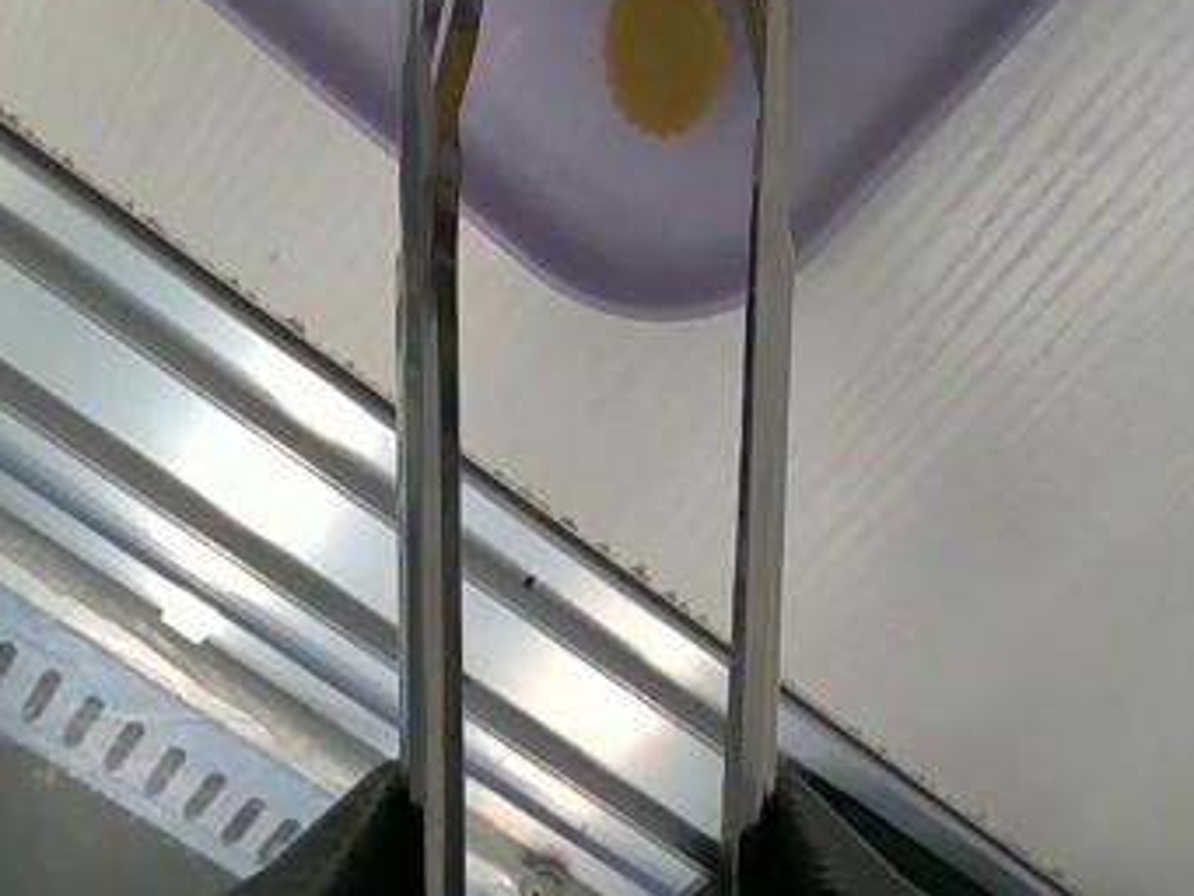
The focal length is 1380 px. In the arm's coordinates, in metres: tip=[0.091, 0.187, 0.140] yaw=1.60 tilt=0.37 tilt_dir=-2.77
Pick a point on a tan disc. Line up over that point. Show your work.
Tan disc: pixel (663, 26)
Going straight down, the gripper lands at: (687, 378)
Offset right in the image ≈ -0.004 m
Offset up in the image ≈ 0.064 m
Image right, in the arm's axes = (cos(yaw), sin(yaw)) = (cos(1.60), sin(1.60)) = (-0.029, 1.000)
Image up, in the arm's axes = (-sin(yaw), cos(yaw)) = (-1.000, -0.029)
Move = offset right · image right + offset up · image up = -0.004 · (-0.029, 1.000) + 0.064 · (-1.000, -0.029) = (-0.064, -0.006) m
Goal = tip + move = (0.091, 0.187) + (-0.064, -0.006) = (0.027, 0.181) m
Length of the move = √((-0.064)² + (-0.006)²) = 0.064 m
Lined up before the move (within 0.02 m)? 0.064 ≥ 0.02, so no
